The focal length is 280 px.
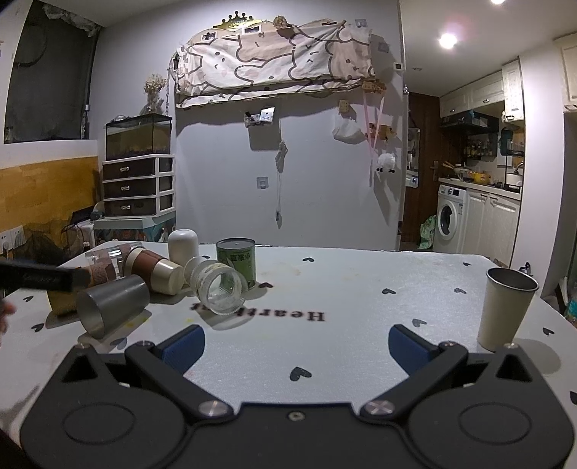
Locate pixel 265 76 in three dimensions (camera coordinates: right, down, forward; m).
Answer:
(-0.110, -0.724, 1.152)

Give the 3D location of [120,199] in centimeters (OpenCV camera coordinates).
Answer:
(-79.5, -17.7, 117.1)

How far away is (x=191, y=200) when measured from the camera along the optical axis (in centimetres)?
137.4

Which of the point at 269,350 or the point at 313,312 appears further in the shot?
the point at 313,312

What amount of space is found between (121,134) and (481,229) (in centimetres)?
264.6

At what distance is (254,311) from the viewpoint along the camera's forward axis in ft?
1.407

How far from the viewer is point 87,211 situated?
1.272 metres

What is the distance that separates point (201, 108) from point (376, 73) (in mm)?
842

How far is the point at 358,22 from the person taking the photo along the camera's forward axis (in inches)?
41.74

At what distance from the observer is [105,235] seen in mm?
1140

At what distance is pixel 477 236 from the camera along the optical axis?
2.091 metres

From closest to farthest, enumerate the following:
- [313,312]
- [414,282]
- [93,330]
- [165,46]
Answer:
[93,330] < [313,312] < [414,282] < [165,46]

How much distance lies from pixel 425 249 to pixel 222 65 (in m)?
2.892

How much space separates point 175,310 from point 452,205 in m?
2.867

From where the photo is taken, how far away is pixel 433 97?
2855mm

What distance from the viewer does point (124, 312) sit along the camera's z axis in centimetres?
34.8

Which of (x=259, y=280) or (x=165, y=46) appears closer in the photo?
(x=259, y=280)

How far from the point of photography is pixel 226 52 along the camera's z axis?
1.151 meters

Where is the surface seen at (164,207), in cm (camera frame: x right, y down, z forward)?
(-59.4, -13.6, 126.2)

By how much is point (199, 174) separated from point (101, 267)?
99.8 centimetres

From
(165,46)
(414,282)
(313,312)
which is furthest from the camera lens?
(165,46)

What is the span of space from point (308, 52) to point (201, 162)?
73.5 cm

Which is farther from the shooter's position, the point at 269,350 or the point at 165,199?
the point at 165,199
